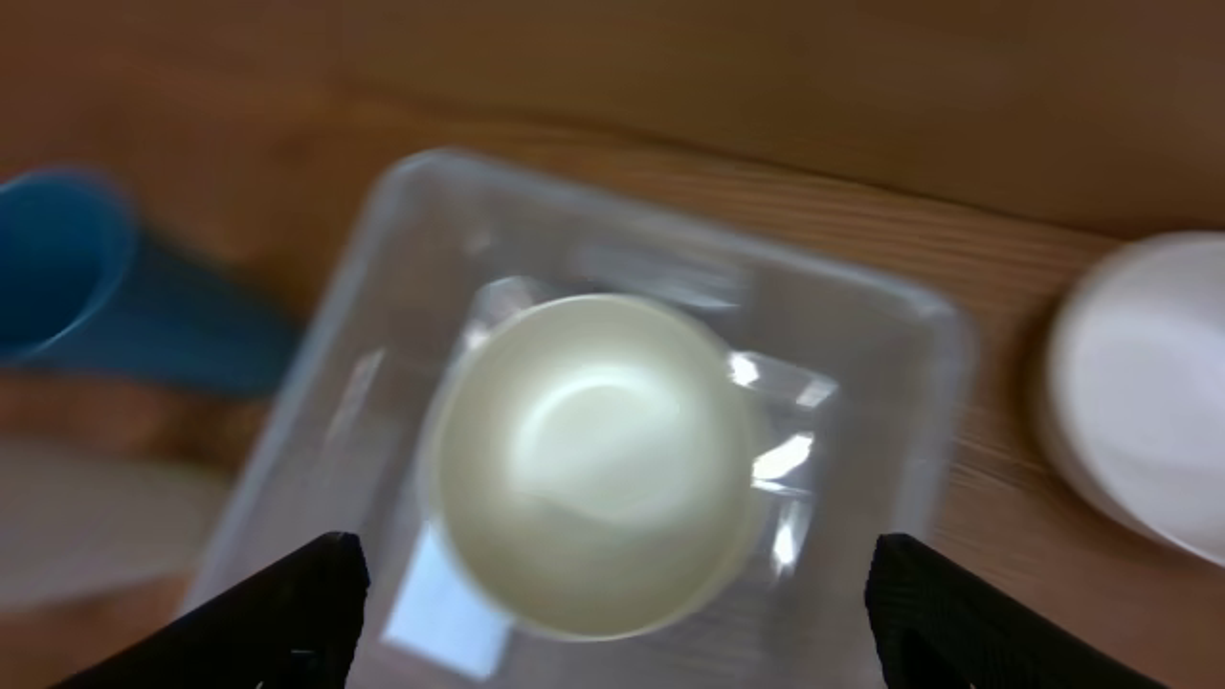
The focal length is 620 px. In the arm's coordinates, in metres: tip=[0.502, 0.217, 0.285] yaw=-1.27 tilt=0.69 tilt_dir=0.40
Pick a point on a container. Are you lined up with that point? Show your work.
Container: pixel (487, 238)
Spot straight below the gripper: (646, 526)
Gap right in the picture ≈ -0.089 m
Gap up in the picture ≈ 0.155 m
Picture right, in the arm's axes = (cos(yaw), sin(yaw)) = (cos(-1.27), sin(-1.27)) = (0.296, -0.955)
Picture up, in the arm's axes = (-sin(yaw), cos(yaw)) = (0.955, 0.296)
Move = gap right · picture right + gap up · picture up = -0.089 · (0.296, -0.955) + 0.155 · (0.955, 0.296) = (0.122, 0.131) m
New position = tip + move = (0.502, 0.217) + (0.122, 0.131) = (0.624, 0.348) m
Length of the move = √(0.122² + 0.131²) = 0.179 m
Lined up (within 0.02 m)? 0.179 ≥ 0.02, so no
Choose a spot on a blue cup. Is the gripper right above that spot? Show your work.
Blue cup: pixel (121, 309)
Spot straight below the gripper: (646, 526)
Gap right in the picture ≈ -0.229 m
Gap up in the picture ≈ 0.091 m
Picture right, in the arm's axes = (cos(yaw), sin(yaw)) = (cos(-1.27), sin(-1.27)) = (0.296, -0.955)
Picture up, in the arm's axes = (-sin(yaw), cos(yaw)) = (0.955, 0.296)
Move = gap right · picture right + gap up · picture up = -0.229 · (0.296, -0.955) + 0.091 · (0.955, 0.296) = (0.019, 0.246) m
New position = tip + move = (0.502, 0.217) + (0.019, 0.246) = (0.521, 0.463) m
Length of the move = √(0.019² + 0.246²) = 0.247 m
Lined up (within 0.02 m)? 0.247 ≥ 0.02, so no
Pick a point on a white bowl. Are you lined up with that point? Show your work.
White bowl: pixel (594, 441)
Spot straight below the gripper: (646, 526)
Gap right in the picture ≈ -0.030 m
Gap up in the picture ≈ 0.046 m
Picture right, in the arm's axes = (cos(yaw), sin(yaw)) = (cos(-1.27), sin(-1.27)) = (0.296, -0.955)
Picture up, in the arm's axes = (-sin(yaw), cos(yaw)) = (0.955, 0.296)
Move = gap right · picture right + gap up · picture up = -0.030 · (0.296, -0.955) + 0.046 · (0.955, 0.296) = (0.035, 0.042) m
New position = tip + move = (0.502, 0.217) + (0.035, 0.042) = (0.537, 0.259) m
Length of the move = √(0.035² + 0.042²) = 0.055 m
Lined up (within 0.02 m)? 0.055 ≥ 0.02, so no
